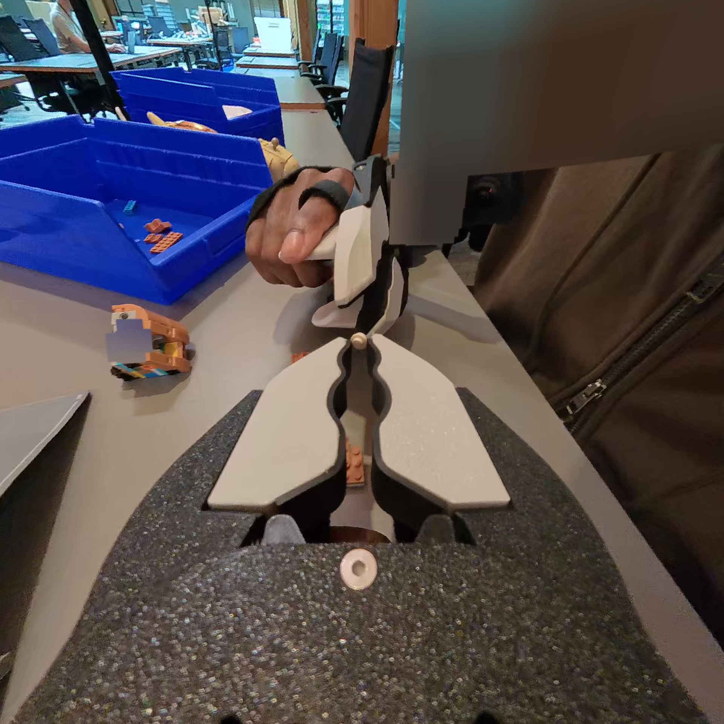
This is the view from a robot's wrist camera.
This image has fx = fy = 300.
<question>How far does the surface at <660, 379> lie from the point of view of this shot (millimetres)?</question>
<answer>172 mm or so.</answer>
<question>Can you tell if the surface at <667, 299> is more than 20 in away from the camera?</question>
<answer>no</answer>
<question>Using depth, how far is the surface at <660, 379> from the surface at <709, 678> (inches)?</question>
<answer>Estimated: 5.4 in.</answer>
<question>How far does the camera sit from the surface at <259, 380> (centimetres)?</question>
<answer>That's 24.4 cm.</answer>
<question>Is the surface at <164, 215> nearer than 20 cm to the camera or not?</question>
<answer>no</answer>
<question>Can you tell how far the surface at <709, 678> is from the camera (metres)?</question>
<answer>The depth is 0.136 m.</answer>
